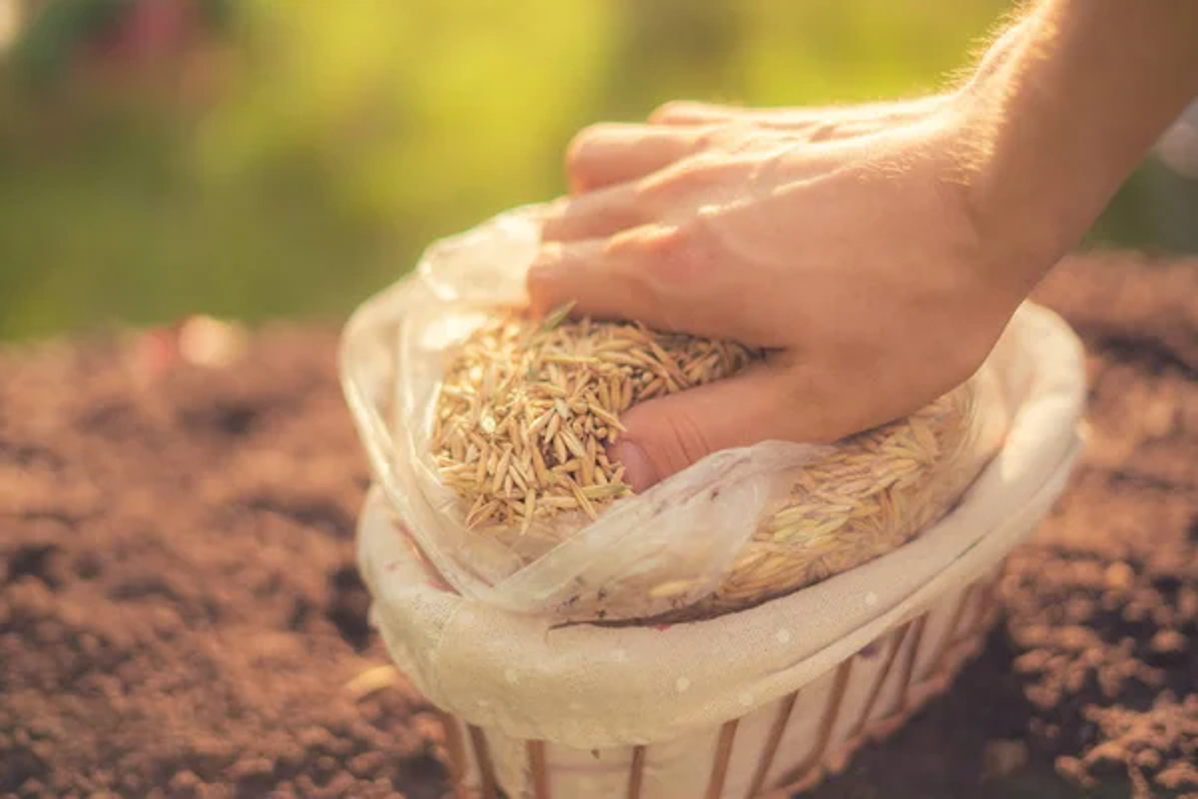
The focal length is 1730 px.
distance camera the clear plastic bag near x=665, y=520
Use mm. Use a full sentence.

The photo places the clear plastic bag near x=665, y=520 at a depth of 432 mm.

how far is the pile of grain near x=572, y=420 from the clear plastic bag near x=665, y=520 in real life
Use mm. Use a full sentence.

The segment joining the clear plastic bag near x=665, y=520 and the pile of grain near x=572, y=420 has a length of 40 mm.

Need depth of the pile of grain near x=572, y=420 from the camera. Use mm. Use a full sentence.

The pile of grain near x=572, y=420 is at a depth of 453 mm.

